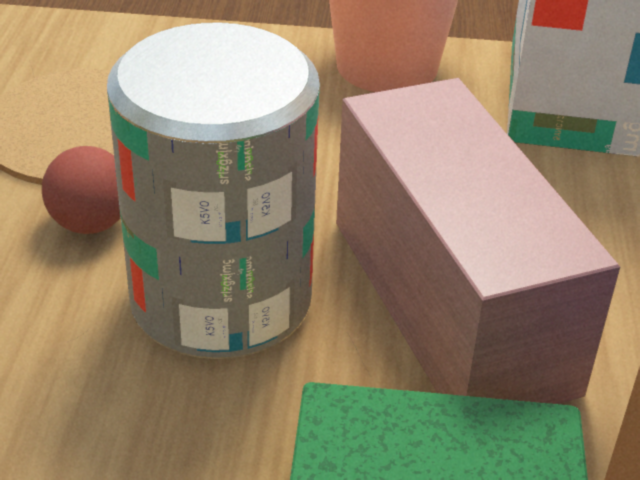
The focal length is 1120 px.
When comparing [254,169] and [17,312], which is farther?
[17,312]

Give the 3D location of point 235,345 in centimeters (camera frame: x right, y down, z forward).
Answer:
(-3.2, 4.0, 42.7)

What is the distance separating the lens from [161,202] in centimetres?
38.6

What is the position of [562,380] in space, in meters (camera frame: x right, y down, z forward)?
(0.090, 0.052, 0.413)

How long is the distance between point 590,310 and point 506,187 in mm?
56

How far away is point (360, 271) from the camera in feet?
1.566

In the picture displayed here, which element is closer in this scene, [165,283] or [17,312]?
[165,283]

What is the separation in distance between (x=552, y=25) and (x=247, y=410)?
22.9cm

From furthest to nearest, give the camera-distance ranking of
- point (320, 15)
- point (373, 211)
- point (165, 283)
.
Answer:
point (320, 15) > point (373, 211) > point (165, 283)

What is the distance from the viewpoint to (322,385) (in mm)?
387

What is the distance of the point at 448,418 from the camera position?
1.237ft

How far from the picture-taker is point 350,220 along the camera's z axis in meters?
0.480

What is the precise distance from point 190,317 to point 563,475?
14.6 centimetres

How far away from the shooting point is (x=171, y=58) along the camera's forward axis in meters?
0.395

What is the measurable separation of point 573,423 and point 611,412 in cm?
5.0

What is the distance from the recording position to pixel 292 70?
39.2 centimetres

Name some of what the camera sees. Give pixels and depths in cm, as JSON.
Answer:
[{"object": "ball", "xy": [82, 190], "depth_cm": 46.5}]

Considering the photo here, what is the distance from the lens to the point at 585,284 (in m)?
0.382
